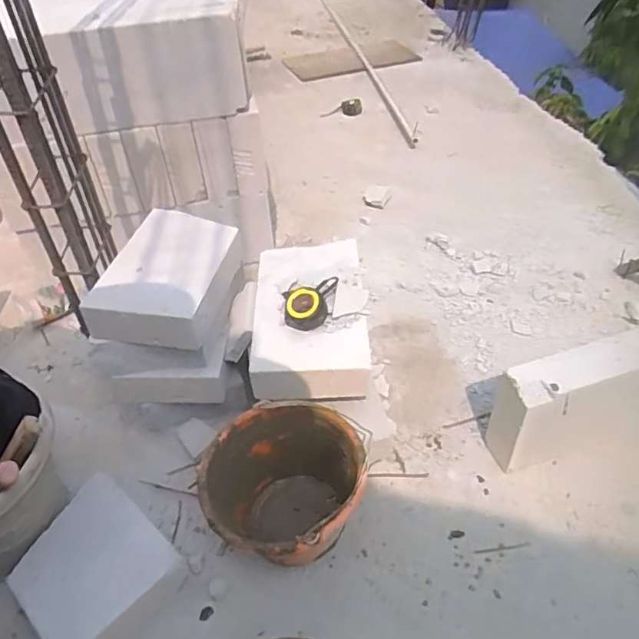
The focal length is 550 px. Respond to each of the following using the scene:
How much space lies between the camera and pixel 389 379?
1.137 meters

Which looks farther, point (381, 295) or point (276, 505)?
point (381, 295)

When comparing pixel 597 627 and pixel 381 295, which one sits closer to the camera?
pixel 597 627

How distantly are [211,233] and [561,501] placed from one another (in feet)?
2.514

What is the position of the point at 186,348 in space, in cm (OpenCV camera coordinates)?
(-22.8, 4.9, 93.3)

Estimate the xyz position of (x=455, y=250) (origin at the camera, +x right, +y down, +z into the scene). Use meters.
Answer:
(0.346, -0.176, 1.407)

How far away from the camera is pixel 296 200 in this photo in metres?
1.735

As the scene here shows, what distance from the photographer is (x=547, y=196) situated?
5.283 ft

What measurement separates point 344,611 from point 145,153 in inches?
38.35

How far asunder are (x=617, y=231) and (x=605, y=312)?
0.358 meters

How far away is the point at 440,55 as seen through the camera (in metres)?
2.510

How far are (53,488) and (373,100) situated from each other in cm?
171.2

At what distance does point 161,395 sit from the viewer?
39.29 inches

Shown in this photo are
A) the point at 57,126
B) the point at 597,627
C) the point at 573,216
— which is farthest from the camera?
the point at 573,216

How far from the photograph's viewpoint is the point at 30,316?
4.181ft

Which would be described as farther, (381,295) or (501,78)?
(501,78)

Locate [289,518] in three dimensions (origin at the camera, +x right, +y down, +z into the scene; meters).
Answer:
(-0.050, 0.332, 0.916)

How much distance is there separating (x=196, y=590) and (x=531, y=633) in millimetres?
489

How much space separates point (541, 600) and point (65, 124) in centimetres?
104.4

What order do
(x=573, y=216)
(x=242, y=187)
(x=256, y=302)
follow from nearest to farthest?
(x=256, y=302), (x=242, y=187), (x=573, y=216)

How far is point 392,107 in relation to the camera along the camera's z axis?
6.257ft

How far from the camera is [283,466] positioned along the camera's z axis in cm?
94.4

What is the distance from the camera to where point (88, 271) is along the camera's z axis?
1.030m
